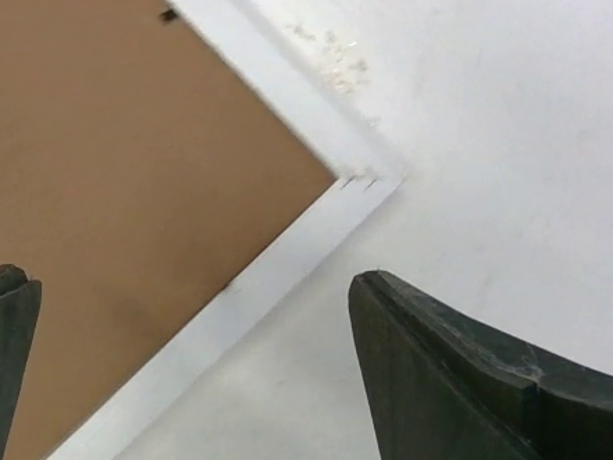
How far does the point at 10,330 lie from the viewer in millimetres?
122

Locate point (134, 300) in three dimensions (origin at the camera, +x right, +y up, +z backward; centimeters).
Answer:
(-7.0, -2.9, -23.8)

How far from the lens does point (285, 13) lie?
250 mm

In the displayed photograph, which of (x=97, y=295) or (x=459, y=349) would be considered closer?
(x=459, y=349)

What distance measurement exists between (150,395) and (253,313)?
5.4cm

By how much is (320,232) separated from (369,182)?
29mm

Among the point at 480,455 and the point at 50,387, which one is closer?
the point at 480,455

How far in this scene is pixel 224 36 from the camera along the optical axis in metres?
0.245

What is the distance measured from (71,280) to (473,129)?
176mm

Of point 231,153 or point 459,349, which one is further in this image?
point 231,153

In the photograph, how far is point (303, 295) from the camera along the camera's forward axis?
0.253 meters

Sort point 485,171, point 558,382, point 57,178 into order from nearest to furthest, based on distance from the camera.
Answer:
point 558,382 < point 57,178 < point 485,171

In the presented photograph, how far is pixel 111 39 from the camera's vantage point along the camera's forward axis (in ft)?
0.775

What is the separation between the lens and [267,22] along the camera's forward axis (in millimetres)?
248

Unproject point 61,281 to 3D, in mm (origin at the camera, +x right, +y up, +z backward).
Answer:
(-99, -21, -234)

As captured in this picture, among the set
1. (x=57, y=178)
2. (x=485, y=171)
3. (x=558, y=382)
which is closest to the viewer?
(x=558, y=382)

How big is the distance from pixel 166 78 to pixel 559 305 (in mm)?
186

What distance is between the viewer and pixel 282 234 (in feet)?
0.821

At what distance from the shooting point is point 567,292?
0.879ft

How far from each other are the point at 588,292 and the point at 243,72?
0.548 feet

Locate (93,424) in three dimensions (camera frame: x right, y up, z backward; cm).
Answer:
(-8.7, -8.0, -24.0)

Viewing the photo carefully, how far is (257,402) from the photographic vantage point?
0.824 ft

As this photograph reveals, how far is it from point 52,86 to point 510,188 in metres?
0.193
